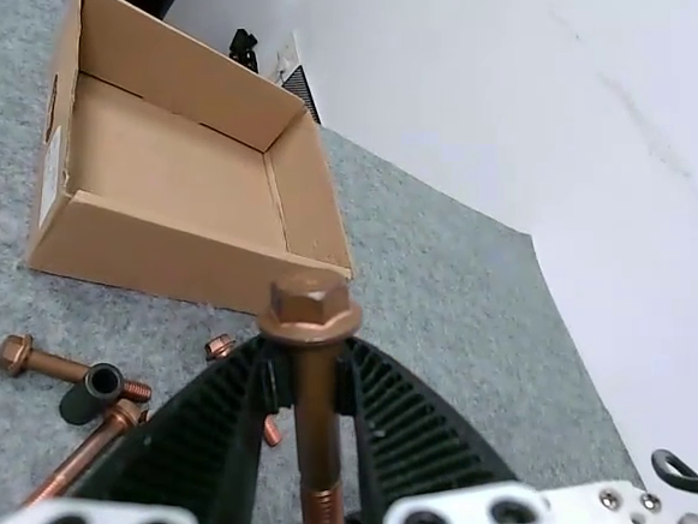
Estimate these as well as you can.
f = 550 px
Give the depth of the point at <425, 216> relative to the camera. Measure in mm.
673 millimetres
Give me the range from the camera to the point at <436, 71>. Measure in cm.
94 centimetres
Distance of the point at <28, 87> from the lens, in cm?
40 centimetres
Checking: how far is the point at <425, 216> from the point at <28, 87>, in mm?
439 millimetres
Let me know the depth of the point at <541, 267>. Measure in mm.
766 millimetres
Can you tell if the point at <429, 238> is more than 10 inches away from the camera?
yes
